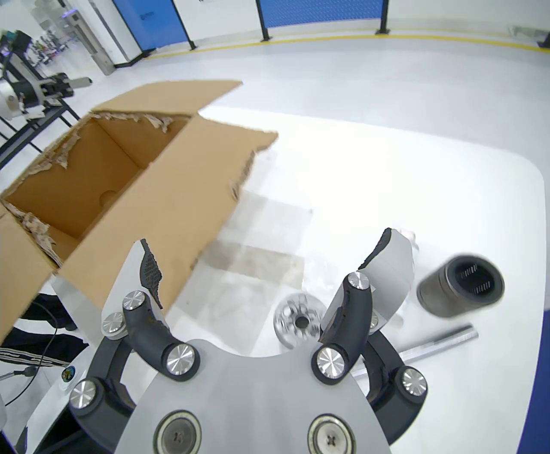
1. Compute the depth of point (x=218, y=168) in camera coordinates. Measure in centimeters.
Around 21.6 cm.
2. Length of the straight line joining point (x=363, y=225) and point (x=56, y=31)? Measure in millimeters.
Just about 5696 mm.
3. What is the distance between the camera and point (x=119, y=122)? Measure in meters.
I'd say 0.370 m.
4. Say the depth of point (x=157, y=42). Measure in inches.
Depth: 138.1 in.
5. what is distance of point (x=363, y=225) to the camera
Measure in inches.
I'd estimate 11.9 in.
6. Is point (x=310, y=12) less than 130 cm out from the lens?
No.
